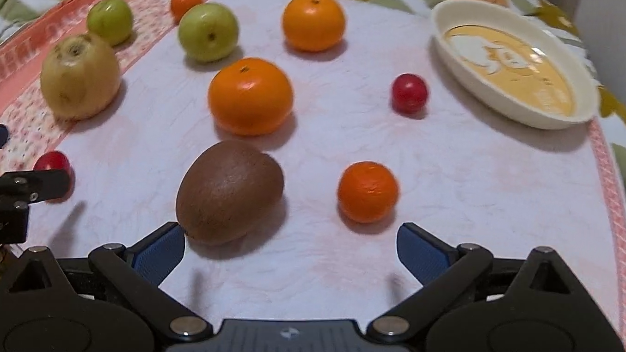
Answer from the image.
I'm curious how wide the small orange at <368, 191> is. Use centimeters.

roughly 3.6 centimeters

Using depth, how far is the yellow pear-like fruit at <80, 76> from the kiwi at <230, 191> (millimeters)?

roughly 156 millimeters

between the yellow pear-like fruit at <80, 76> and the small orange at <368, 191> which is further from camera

the yellow pear-like fruit

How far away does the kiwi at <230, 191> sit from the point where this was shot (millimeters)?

roughly 170 millimeters

